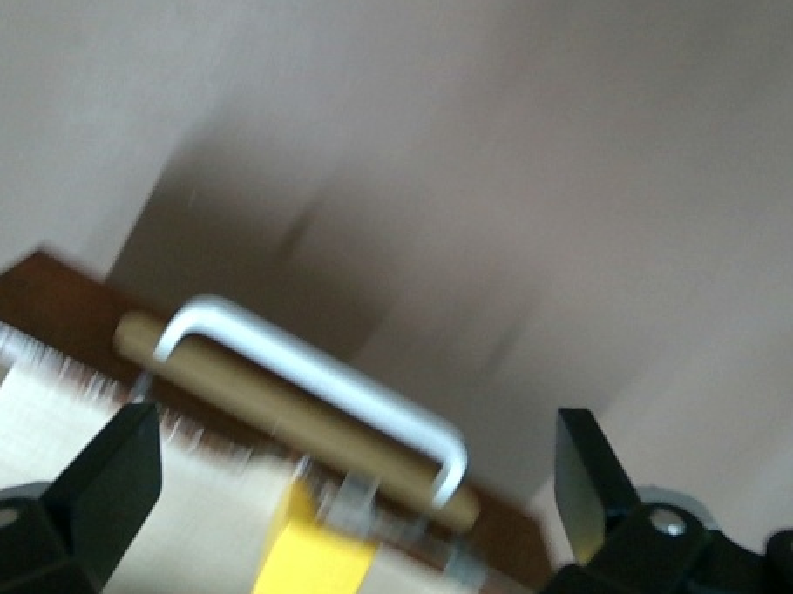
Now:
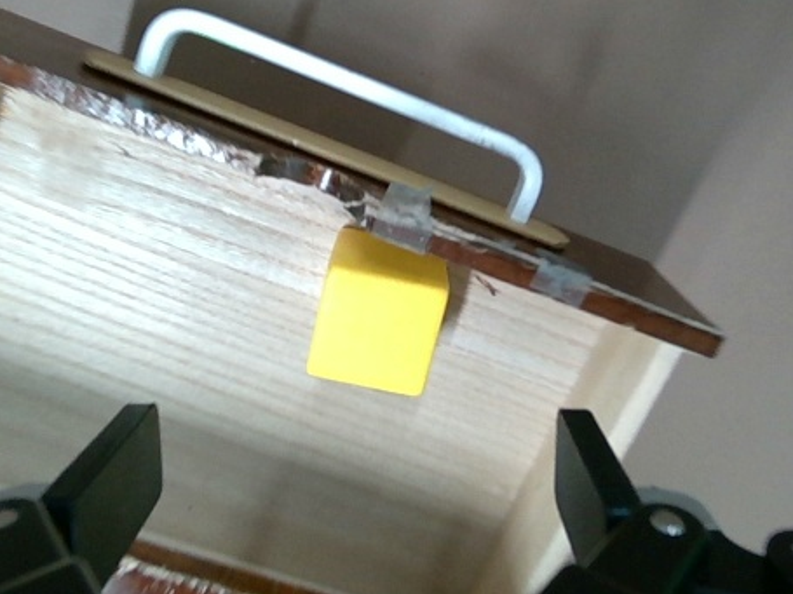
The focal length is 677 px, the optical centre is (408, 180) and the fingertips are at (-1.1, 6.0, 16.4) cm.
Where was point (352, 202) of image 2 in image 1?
[312, 497]
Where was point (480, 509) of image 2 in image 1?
out of view
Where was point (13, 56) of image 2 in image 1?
[57, 346]
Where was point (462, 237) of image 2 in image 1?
[393, 534]
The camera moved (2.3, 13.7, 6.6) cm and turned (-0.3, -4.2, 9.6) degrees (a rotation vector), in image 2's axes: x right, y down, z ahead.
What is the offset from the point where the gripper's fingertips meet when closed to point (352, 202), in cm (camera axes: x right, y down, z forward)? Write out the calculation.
In image 1: (312, 497)
Lens distortion: small
Corrected for the turn = (312, 497) rotated by (0.3, 4.2, -9.6) degrees = (415, 499)
Parallax in y = 499 - 202 = 297 px
Pixels from centre = 499 - 180 = 319 px
Depth = (focal length * move down - pixels from centre * move ahead) / parallax = (677 * 13.7 - 319 * 6.6) / 297 = (9274.9 - 2105.4) / 297 = 7169.5 / 297 = 24.1 cm
Right of the camera = (x - centre x) * depth / focal length = (352 - 408) * 24.1 / 677 = -2.0 cm
Down from the camera = (y - centre y) * depth / focal length = (202 - 180) * 24.1 / 677 = 0.8 cm
From the fingertips = (right, down, depth) - fingertips = (-2.0, 0.8, 24.1) - (-1.1, 6.0, 16.4) = (-0.9, -5.2, 7.7) cm
If I closed now, would that point be between the fingertips? no
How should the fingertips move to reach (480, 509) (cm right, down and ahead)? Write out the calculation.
In image 1: out of view, so can't triangulate
Depth: about 35.3 cm
Right of the camera: about 3.8 cm
Down from the camera: about 17.3 cm
From the fingertips = (right, down, depth) - fingertips = (3.8, 17.3, 35.3) - (-1.1, 6.0, 16.4) = (4.9, 11.3, 18.9) cm
If I closed now, would that point be between the fingertips? no
